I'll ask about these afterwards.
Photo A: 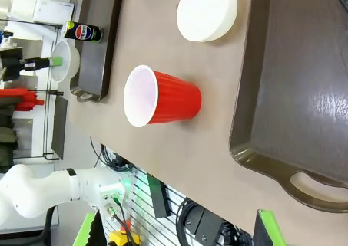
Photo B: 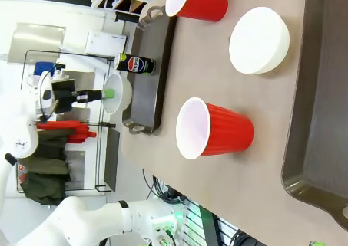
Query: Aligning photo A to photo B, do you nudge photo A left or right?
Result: Right
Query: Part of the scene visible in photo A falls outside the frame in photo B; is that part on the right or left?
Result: Right
